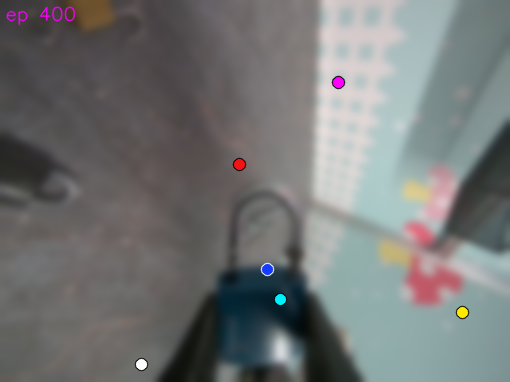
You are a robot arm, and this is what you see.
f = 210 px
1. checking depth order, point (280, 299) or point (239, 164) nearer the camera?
point (280, 299)
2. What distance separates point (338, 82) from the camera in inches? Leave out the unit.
20.5
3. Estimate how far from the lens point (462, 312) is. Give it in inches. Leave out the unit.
23.8
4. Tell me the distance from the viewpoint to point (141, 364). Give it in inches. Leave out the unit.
12.4
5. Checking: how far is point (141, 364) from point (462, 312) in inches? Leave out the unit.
31.8
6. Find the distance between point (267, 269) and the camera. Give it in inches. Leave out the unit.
3.7
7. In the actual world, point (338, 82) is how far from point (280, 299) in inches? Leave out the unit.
22.1
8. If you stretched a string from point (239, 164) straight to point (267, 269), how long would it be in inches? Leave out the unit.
10.7
